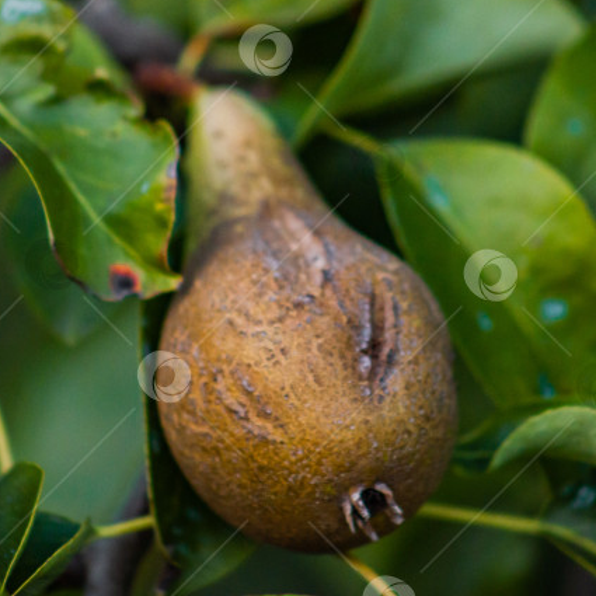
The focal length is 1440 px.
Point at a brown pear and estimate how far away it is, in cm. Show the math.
Position in the image: (298, 349)
Opposite edges: (218, 93), (356, 543)
Size in the image = √((356 - 218)² + (543 - 93)²) = 471 px
Physical size ≈ 7.0 cm
Depth = focal length · physical size / size in the image = 1440 · 7.0 / 471 = 21.4 cm
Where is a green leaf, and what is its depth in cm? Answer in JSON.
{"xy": [58, 129], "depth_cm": 23.0}
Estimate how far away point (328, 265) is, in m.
0.220
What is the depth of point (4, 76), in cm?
23.6
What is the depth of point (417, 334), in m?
0.216
